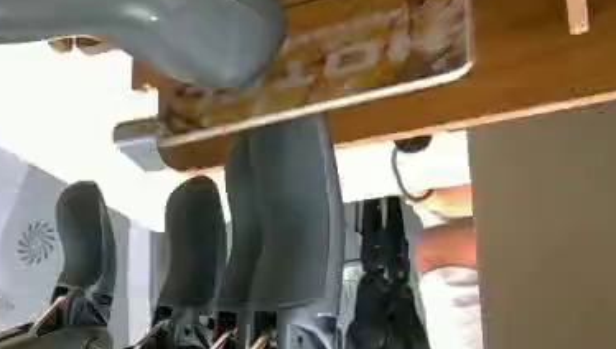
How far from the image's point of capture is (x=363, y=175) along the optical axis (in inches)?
21.48

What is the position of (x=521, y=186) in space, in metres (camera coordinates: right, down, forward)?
(0.087, 0.006, 0.295)

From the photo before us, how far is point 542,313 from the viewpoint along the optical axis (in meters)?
0.264

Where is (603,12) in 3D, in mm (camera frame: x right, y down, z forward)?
(57, -31, 144)

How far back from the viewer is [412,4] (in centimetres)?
12.5

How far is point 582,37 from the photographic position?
14.3cm

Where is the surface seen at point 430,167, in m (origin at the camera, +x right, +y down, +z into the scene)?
(0.084, -0.004, 0.499)

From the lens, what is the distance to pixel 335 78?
0.119 meters

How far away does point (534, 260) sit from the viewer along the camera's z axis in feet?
0.906

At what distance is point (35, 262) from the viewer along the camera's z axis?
58.03 inches

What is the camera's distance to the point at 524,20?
14.9 centimetres

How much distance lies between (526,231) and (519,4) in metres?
0.150

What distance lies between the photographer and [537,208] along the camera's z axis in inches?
11.34

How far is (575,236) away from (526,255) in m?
0.020
